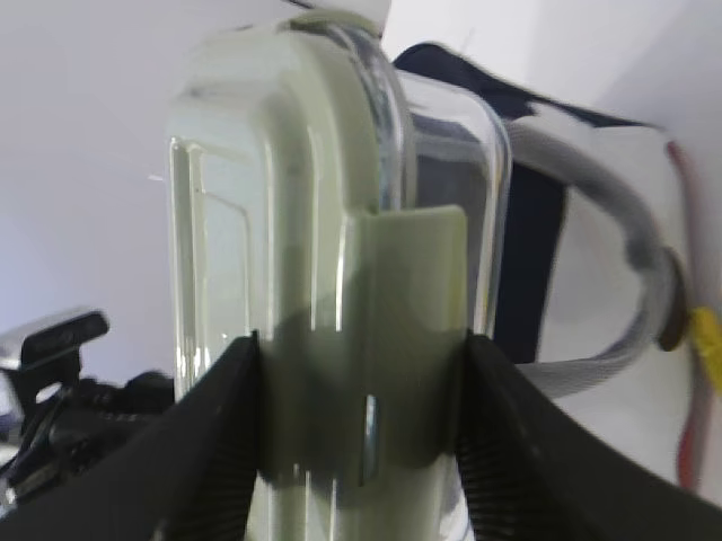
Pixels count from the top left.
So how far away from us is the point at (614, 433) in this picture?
0.281 meters

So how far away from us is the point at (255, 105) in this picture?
0.104 meters

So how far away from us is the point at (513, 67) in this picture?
0.521 meters

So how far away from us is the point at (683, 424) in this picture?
0.300 meters

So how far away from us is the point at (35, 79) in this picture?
0.870 meters

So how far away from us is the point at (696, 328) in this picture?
0.302 meters

